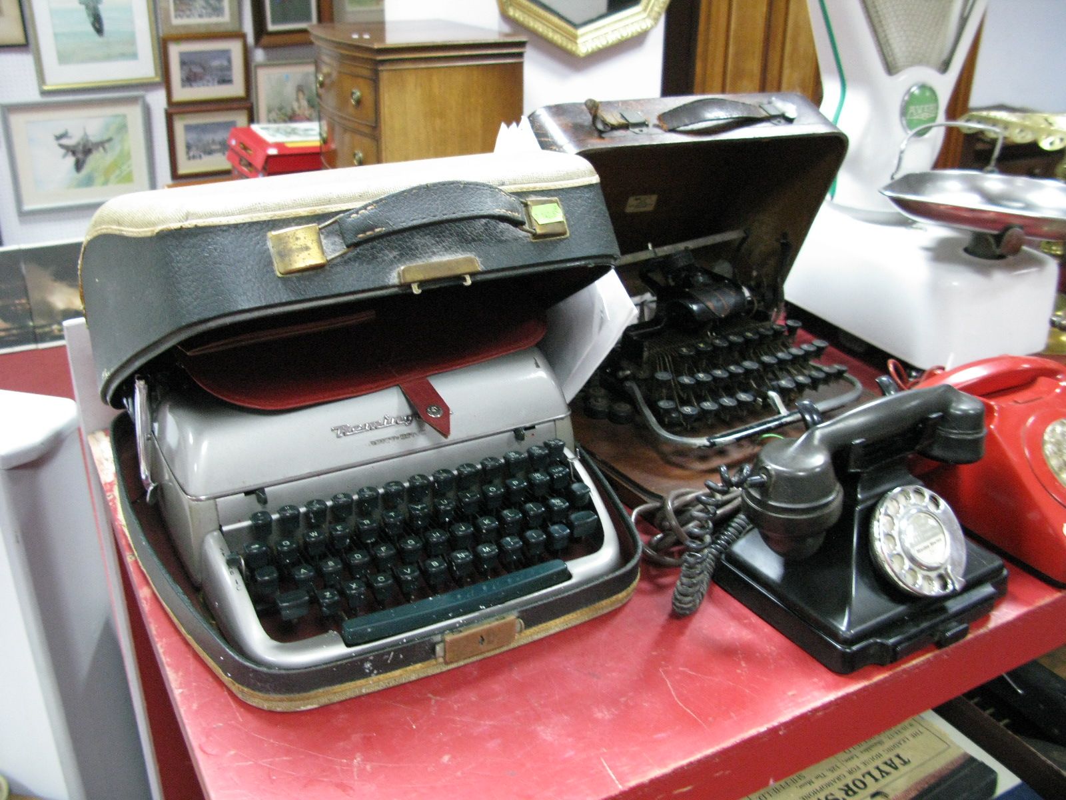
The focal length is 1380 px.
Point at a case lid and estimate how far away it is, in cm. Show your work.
Position in the image: (336, 247)
Endpoints: (84, 285), (605, 208)
Size in pixels = sqrt((605 - 84)^2 + (285 - 208)^2) = 527 px
Actual size: about 33.9 cm
Depth = focal length * actual size / size in pixels = 1380 * 33.9 / 527 = 88.8 cm
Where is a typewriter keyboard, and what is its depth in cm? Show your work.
Position in the image: (419, 547)
Endpoints: (250, 589), (591, 506)
Size in pixels = sqrt((591 - 250)^2 + (589 - 506)^2) = 351 px
Actual size: about 23.6 cm
Depth = focal length * actual size / size in pixels = 1380 * 23.6 / 351 = 92.8 cm
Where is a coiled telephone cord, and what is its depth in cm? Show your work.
Position in the image: (696, 533)
Endpoints: (673, 609), (745, 464)
Size in pixels = sqrt((745 - 673)^2 + (609 - 464)^2) = 162 px
Actual size: about 11.5 cm
Depth = focal length * actual size / size in pixels = 1380 * 11.5 / 162 = 98.0 cm
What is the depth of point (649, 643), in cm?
93.3
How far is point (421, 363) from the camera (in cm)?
100.0
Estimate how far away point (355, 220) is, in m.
0.879
